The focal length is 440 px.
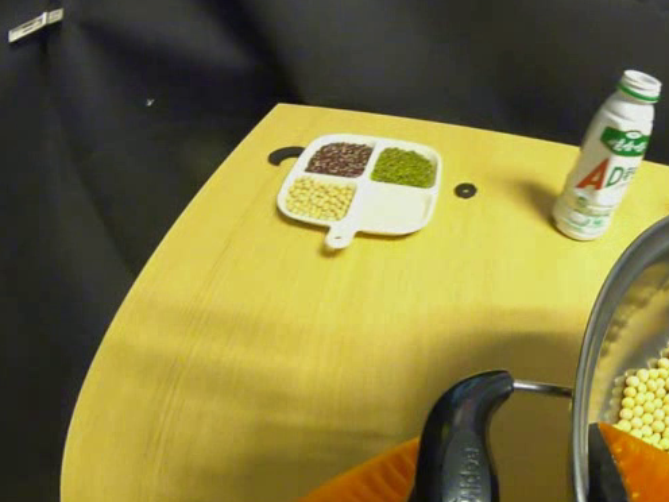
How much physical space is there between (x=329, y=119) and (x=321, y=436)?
469 mm

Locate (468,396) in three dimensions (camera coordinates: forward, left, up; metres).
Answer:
(0.122, -0.038, -0.051)

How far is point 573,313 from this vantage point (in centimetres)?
33.6

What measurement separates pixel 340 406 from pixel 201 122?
1.826ft

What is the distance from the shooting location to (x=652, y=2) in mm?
379

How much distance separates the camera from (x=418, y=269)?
1.276 feet

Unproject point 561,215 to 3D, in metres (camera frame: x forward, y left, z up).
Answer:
(0.404, -0.236, 0.043)

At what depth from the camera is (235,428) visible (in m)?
0.286

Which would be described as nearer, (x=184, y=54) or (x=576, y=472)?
(x=576, y=472)

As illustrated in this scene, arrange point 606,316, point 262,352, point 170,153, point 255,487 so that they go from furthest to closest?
point 170,153
point 262,352
point 255,487
point 606,316

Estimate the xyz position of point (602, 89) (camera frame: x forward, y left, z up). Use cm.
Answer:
(50.4, -37.5, 27.9)

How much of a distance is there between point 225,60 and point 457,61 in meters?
0.346

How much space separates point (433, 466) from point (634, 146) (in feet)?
1.194

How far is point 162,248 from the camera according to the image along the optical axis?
41.2cm

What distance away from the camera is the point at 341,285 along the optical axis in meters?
0.378

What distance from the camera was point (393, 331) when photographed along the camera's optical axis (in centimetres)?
34.3

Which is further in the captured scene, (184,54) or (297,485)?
(184,54)

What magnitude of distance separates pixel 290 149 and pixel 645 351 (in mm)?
465

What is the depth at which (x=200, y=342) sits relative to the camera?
0.338m

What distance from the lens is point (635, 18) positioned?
40.5 cm

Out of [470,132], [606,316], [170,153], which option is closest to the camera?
[606,316]

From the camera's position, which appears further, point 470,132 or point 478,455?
point 470,132

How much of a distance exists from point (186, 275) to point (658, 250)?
368 mm
